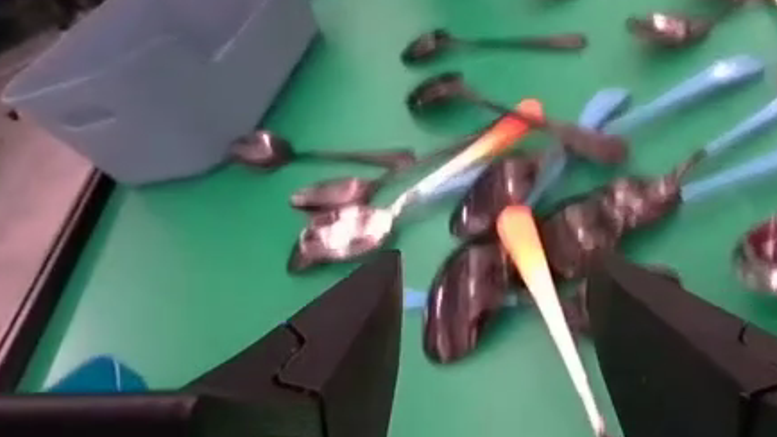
lateral correction for the dark spoon near (441, 90): left 1.1cm
fingertip approach offset of the handle near (734, 70): 22.9cm
pre-approach end effector alignment for the handle near (734, 70): right 15.4cm, then up 0.0cm
the grey-blue bin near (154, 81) left or right of hand: left
the dark spoon near (441, 90) forward distance from tips along the approach axis: 32.4cm
